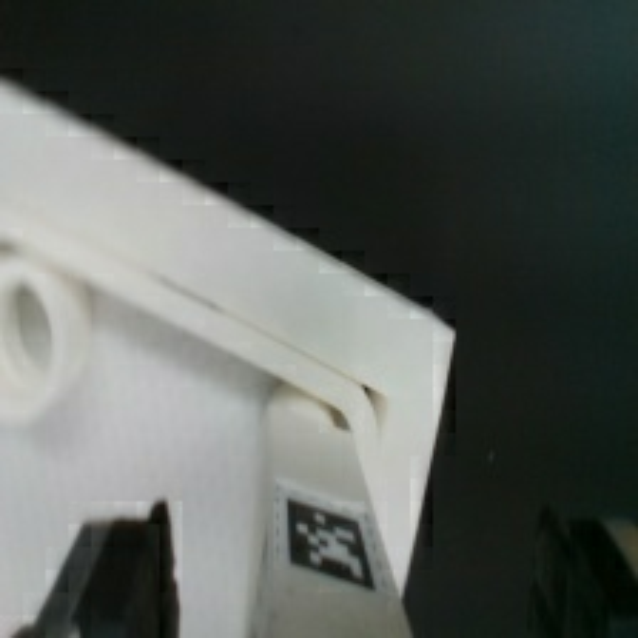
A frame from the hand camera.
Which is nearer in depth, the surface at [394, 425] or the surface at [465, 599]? surface at [394, 425]
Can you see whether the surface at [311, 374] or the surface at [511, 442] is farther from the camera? surface at [511, 442]
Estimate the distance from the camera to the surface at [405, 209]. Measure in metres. 0.190
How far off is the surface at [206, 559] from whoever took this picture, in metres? 0.191
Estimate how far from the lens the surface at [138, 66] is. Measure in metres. 0.174
